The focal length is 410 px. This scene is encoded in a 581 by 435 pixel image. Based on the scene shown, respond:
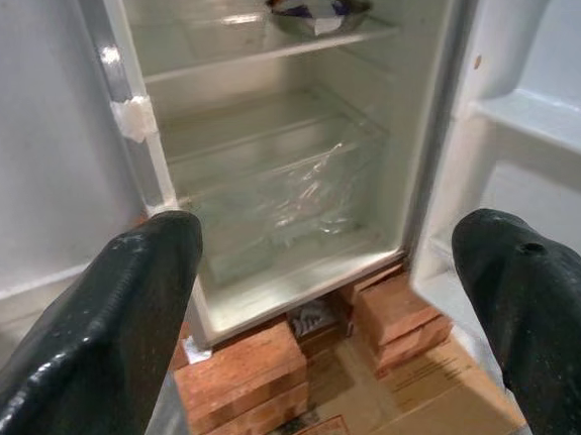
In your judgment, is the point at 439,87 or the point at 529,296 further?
the point at 439,87

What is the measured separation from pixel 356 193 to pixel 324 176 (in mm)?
102

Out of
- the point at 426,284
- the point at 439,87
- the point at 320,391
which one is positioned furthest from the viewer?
the point at 320,391

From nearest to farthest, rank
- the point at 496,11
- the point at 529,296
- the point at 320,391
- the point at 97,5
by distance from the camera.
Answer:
the point at 529,296 → the point at 97,5 → the point at 496,11 → the point at 320,391

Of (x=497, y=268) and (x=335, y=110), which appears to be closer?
(x=497, y=268)

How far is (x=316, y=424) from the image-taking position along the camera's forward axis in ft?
2.743

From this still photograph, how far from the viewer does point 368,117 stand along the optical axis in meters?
0.745

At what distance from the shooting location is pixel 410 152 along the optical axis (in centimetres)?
68.0

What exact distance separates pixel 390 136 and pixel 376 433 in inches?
22.90

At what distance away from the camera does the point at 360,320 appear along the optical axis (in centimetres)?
85.8

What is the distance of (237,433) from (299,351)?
19.1cm

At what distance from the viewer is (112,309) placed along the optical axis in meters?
0.061

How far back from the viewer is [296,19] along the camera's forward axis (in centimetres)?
54.1

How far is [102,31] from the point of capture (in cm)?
34.5

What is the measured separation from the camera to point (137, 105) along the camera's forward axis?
0.407 meters

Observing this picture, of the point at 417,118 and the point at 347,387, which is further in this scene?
the point at 347,387

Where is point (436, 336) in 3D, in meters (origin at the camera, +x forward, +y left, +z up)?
(0.915, -0.326, -0.267)

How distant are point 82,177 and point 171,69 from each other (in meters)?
0.508

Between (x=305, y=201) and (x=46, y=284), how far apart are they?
685 millimetres

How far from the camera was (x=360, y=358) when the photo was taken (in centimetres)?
93.1

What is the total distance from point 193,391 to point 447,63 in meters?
0.649

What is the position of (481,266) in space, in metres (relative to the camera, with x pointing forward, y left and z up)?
(0.087, -0.041, -0.011)

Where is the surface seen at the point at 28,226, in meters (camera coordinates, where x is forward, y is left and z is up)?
(0.903, 0.561, -0.019)
